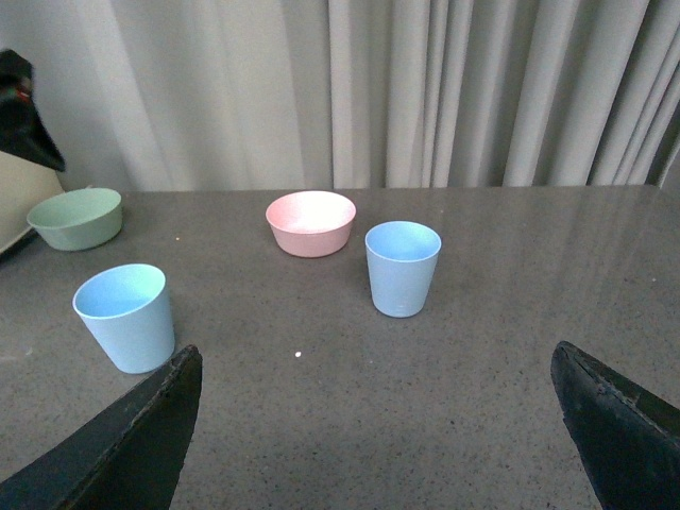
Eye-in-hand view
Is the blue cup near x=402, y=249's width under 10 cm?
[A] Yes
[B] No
A
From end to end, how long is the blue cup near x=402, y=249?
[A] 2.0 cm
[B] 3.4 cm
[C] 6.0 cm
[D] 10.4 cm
D
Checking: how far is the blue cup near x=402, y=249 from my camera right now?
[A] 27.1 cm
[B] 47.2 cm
B
